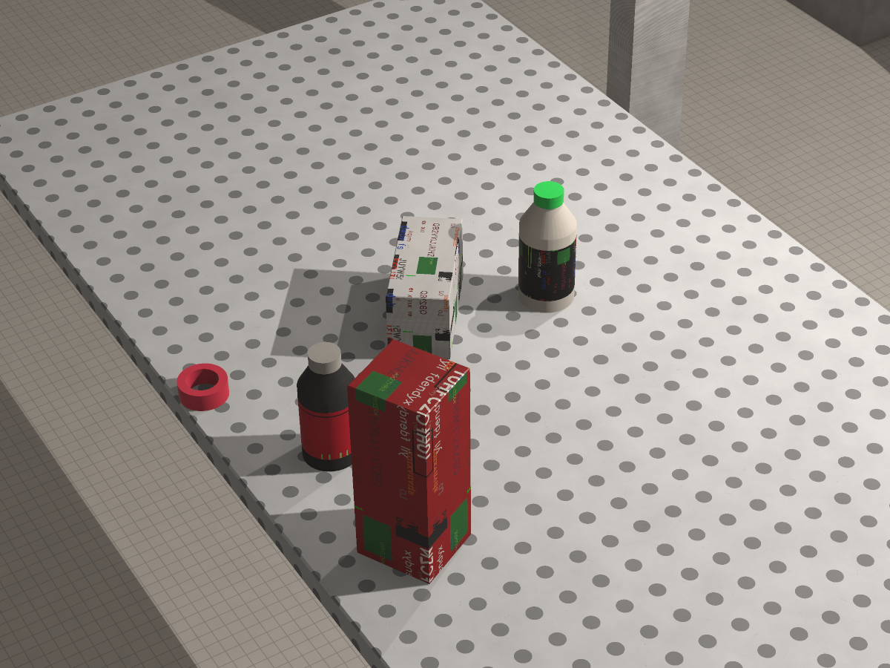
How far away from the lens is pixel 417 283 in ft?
6.092

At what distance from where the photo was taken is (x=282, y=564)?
2715 millimetres

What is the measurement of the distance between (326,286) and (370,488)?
0.411 meters

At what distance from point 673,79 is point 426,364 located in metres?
1.749

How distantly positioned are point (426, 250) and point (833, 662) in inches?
23.22

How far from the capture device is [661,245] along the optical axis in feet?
6.654

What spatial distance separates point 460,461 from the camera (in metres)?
1.620

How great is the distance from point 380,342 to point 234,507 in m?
0.965

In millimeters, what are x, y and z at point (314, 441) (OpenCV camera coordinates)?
(-119, 99, 1742)

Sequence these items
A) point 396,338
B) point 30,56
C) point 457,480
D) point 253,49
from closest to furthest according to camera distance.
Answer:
point 457,480 < point 396,338 < point 253,49 < point 30,56

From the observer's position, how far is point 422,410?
5.023ft

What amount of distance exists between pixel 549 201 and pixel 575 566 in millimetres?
393

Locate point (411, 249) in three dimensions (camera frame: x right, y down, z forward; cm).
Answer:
(-3.4, -8.4, 190.1)

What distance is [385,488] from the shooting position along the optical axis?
1.606 m

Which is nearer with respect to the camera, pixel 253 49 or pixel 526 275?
pixel 526 275

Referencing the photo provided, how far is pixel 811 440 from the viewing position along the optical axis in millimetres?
1786

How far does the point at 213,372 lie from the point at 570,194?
1.590 feet

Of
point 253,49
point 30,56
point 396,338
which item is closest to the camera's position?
point 396,338

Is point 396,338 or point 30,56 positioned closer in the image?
point 396,338

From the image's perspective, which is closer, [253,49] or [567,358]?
[567,358]

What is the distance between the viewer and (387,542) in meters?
1.647

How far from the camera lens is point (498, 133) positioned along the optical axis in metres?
2.202

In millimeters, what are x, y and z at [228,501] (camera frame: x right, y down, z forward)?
(-321, 248, 2816)
